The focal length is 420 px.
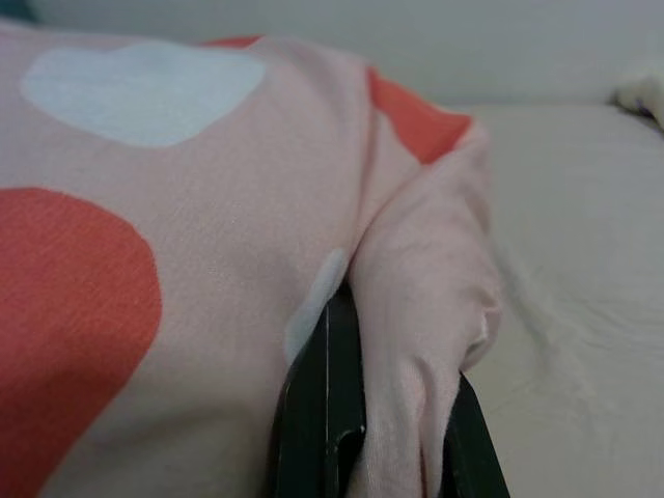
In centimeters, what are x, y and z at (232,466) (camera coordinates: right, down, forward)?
(-1.6, 3.6, 6.7)

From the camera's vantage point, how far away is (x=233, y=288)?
74 mm

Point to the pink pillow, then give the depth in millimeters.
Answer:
[156, 259], 69 millimeters

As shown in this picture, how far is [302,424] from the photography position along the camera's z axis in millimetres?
61

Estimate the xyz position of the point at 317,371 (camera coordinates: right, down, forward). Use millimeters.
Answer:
(-2, 22, 69)

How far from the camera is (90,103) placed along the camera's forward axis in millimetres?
85

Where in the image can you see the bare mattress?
[581, 270]

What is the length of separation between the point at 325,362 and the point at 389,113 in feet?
0.30

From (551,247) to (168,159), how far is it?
22.17 inches

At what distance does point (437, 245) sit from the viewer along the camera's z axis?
9.1 centimetres

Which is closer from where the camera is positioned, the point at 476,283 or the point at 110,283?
the point at 110,283

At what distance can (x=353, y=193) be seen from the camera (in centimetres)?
10.1

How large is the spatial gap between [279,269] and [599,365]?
0.46 meters

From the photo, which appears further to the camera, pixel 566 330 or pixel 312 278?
pixel 566 330

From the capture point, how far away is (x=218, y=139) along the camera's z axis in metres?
0.09

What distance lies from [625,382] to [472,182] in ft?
1.34

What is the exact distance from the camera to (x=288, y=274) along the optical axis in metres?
0.08

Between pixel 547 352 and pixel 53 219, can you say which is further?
pixel 547 352

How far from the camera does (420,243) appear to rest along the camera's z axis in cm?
9.0
